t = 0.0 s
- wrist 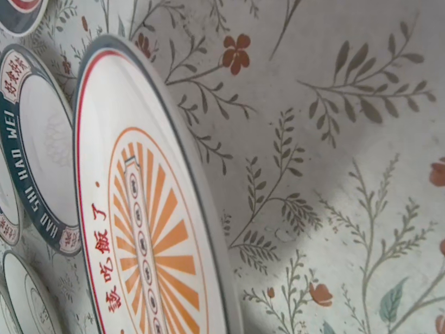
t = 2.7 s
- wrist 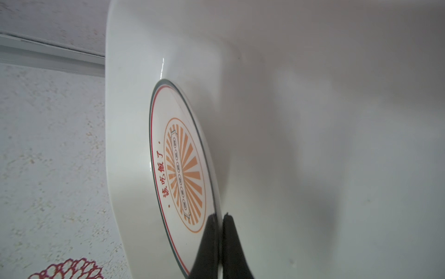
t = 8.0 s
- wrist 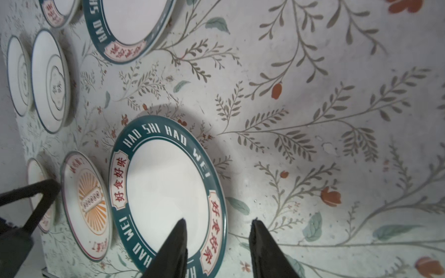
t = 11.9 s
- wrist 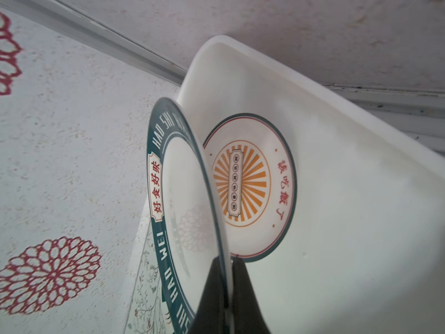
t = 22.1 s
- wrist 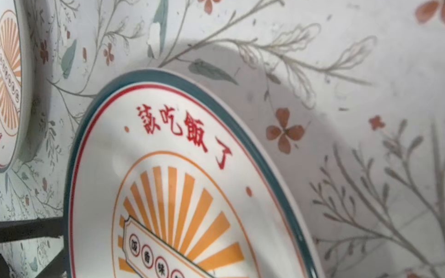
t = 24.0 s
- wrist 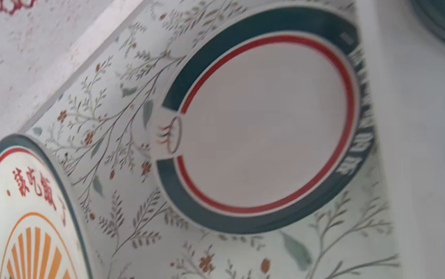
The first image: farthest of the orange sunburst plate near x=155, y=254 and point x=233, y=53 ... point x=233, y=53
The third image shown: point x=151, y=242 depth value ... 222 millimetres
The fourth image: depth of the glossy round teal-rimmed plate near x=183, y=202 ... 193 millimetres
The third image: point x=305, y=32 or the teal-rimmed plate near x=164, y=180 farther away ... the teal-rimmed plate near x=164, y=180
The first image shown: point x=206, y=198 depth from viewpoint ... 90 millimetres
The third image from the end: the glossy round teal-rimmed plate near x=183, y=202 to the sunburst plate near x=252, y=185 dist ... 99 millimetres
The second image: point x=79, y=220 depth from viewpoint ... 345 millimetres
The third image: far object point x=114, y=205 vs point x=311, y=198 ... point x=114, y=205
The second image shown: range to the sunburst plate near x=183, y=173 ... 162 millimetres
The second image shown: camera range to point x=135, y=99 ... 212 millimetres
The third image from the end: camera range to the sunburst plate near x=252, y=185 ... 249 millimetres
